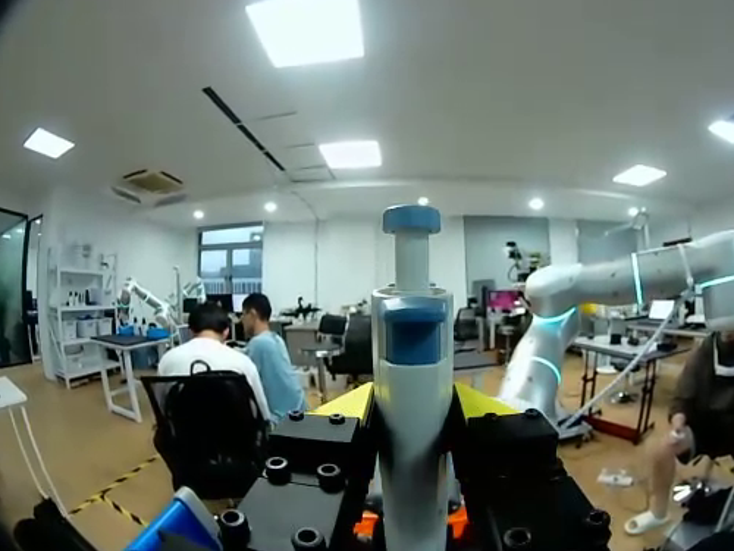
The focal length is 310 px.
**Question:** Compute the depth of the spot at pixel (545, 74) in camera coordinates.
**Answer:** 155.7 cm

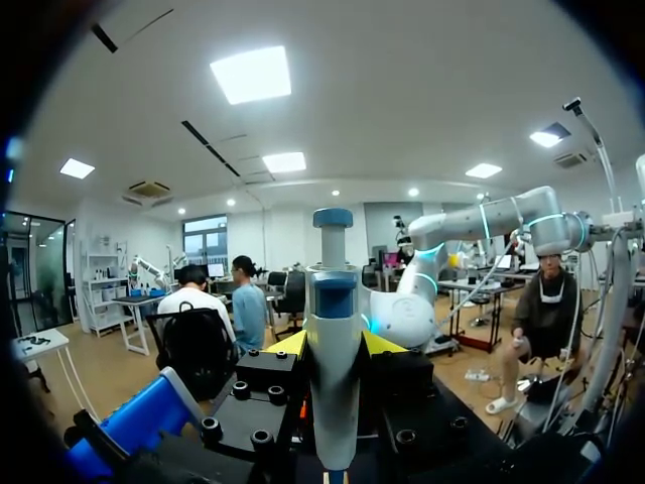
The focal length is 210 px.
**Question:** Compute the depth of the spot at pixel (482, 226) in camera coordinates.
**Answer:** 48.7 cm

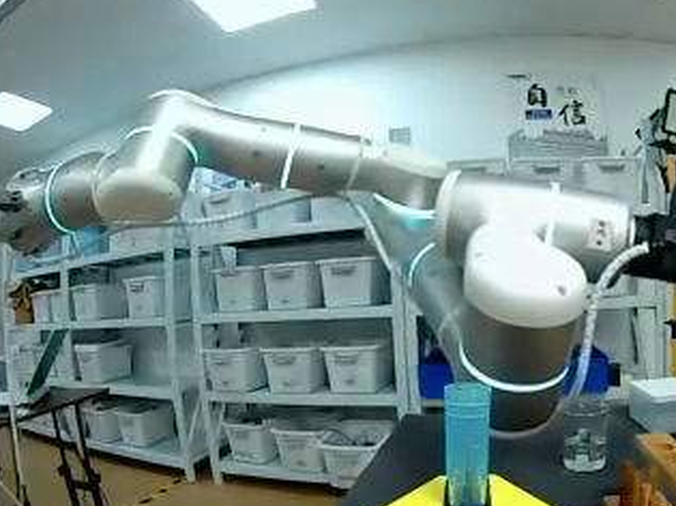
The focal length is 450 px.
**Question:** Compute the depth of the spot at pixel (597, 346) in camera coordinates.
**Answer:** 212.2 cm

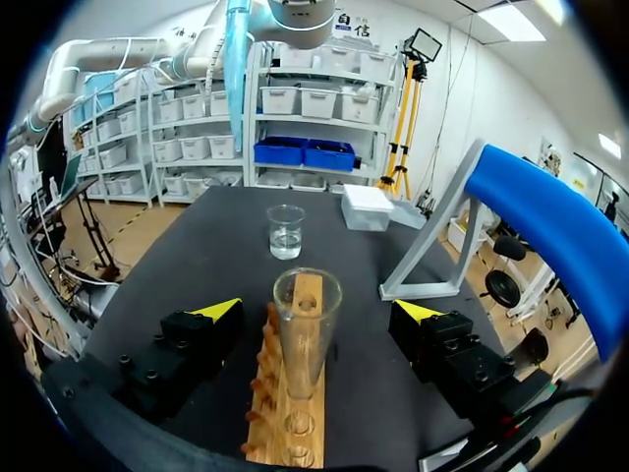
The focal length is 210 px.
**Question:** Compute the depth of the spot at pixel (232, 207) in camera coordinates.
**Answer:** 51.6 cm

